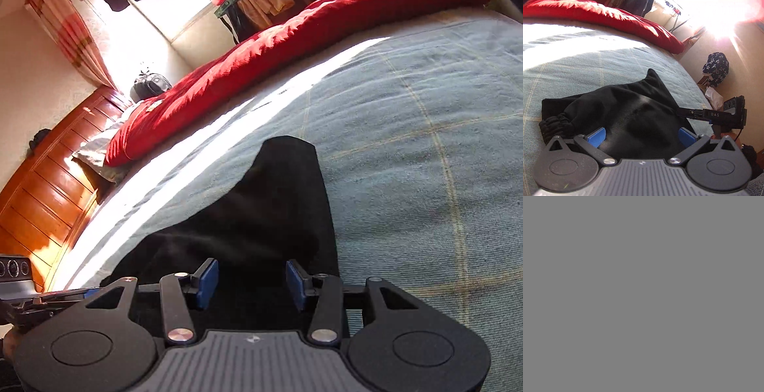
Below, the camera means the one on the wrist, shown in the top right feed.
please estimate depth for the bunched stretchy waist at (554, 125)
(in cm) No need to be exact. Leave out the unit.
10

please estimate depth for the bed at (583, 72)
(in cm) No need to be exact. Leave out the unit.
24

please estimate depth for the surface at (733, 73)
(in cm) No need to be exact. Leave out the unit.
120

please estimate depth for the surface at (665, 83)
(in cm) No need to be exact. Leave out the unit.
43

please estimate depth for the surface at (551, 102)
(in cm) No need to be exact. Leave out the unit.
13

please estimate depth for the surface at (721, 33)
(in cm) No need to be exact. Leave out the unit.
126

